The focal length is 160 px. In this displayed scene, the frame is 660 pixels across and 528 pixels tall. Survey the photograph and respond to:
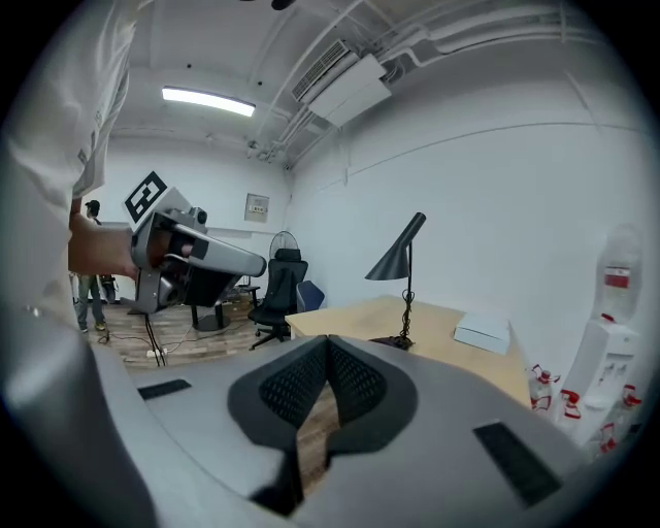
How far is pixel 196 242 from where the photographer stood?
0.12 meters

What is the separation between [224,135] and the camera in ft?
6.39

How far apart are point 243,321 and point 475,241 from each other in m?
2.80

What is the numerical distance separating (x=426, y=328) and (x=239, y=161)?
12.148 feet

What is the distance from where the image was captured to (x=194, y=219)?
0.16m

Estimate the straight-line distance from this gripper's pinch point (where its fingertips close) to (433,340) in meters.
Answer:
0.71

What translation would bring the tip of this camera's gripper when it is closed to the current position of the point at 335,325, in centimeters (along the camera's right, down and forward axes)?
(2.7, 26.4, 61.6)

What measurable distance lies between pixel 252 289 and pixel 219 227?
1703 mm

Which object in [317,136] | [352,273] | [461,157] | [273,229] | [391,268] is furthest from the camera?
[273,229]

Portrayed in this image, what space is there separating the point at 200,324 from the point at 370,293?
2.24m

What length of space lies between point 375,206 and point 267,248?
2.32 metres

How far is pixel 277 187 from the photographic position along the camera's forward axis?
3038 millimetres

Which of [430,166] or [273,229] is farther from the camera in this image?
[273,229]

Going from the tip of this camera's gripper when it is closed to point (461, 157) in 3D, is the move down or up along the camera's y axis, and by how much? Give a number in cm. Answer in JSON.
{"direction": "up", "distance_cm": 87.0}

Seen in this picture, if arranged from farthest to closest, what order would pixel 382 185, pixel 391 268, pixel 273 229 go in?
pixel 273 229
pixel 382 185
pixel 391 268

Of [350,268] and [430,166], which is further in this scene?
[350,268]

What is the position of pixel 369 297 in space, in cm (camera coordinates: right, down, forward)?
(40.0, 39.0, 157.8)

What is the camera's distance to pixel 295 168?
3099 millimetres

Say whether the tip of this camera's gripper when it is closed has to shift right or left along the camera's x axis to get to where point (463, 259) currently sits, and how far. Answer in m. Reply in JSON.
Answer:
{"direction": "right", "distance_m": 0.963}

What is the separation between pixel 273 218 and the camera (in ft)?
9.99

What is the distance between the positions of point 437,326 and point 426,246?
680 mm

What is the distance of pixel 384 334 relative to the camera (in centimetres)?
64.0

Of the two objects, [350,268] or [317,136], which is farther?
[317,136]

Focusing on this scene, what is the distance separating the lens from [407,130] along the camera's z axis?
1214mm

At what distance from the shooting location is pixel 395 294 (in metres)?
1.35

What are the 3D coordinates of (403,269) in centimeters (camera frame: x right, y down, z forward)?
(23.1, 3.0, 47.1)

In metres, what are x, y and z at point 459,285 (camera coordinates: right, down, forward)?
(0.935, 0.182, 0.943)
